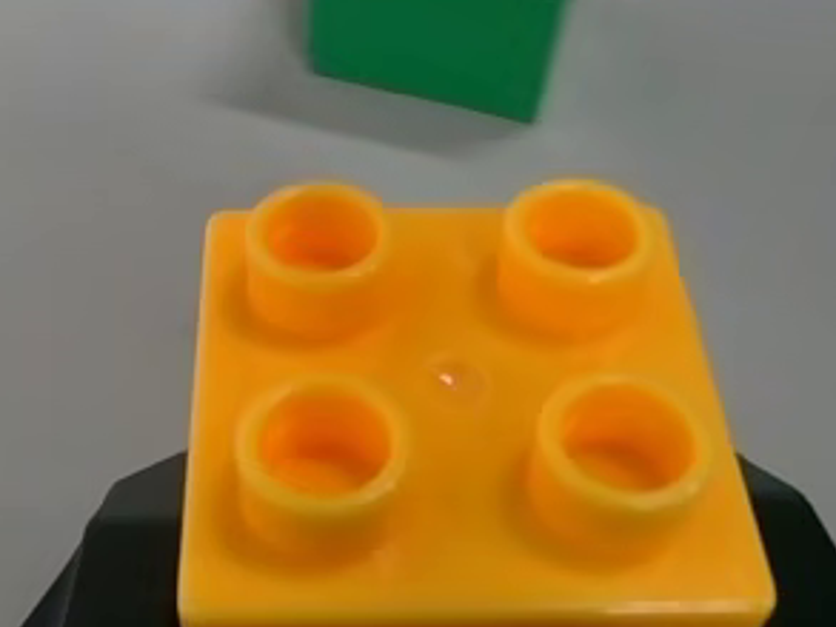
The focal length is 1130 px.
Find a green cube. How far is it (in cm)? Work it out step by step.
Position in the image: (392, 27)
Edge pixels: (308, 8), (548, 59)
Size in the image = sqrt((548 - 308)**2 + (59 - 8)**2) = 245 px
True size ~ 3.0 cm
Depth = focal length * true size / size in the image = 1130 * 3.0 / 245 = 13.8 cm
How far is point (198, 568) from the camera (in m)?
0.064
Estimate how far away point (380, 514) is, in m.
0.063
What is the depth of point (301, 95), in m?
0.148
